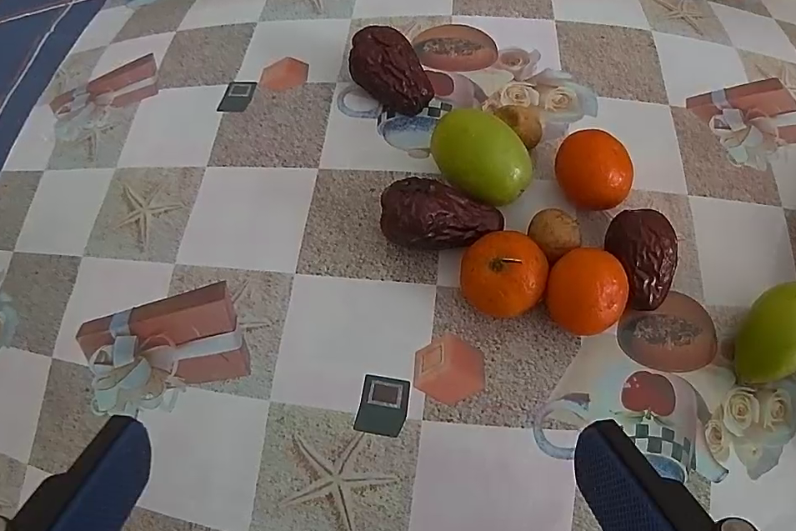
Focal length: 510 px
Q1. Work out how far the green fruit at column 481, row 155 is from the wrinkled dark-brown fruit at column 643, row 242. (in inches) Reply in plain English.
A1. ~3.2 inches

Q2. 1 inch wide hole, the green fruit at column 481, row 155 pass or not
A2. No

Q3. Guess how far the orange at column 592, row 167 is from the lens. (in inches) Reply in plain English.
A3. The camera is 8.3 inches from the orange at column 592, row 167.

